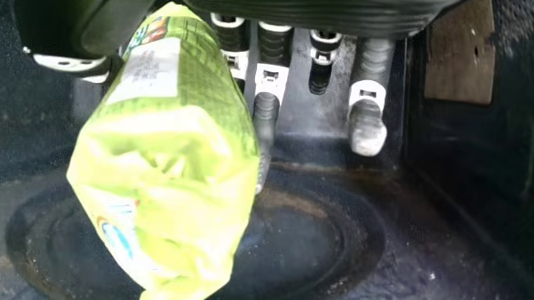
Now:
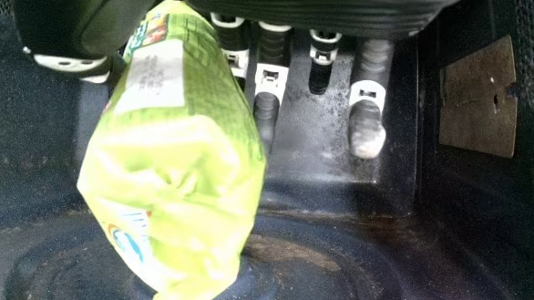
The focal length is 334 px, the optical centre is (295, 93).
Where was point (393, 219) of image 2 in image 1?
[379, 172]
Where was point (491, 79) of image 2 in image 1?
[472, 31]
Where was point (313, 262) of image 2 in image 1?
[301, 209]
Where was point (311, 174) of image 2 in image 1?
[301, 129]
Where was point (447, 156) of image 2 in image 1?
[432, 109]
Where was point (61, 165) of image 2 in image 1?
[59, 120]
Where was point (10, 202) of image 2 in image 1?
[9, 158]
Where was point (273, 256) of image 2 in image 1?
[264, 203]
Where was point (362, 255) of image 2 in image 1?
[348, 204]
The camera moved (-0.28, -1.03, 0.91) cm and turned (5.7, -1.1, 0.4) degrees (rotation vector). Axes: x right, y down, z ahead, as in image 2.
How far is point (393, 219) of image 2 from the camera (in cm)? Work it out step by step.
In image 1: (379, 172)
Lens distortion: too large to triangulate
Depth by eye ≈ 27.1 cm
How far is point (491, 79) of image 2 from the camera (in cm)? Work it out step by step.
In image 1: (472, 31)
Lens distortion: too large to triangulate
Depth by eye ≈ 14.9 cm
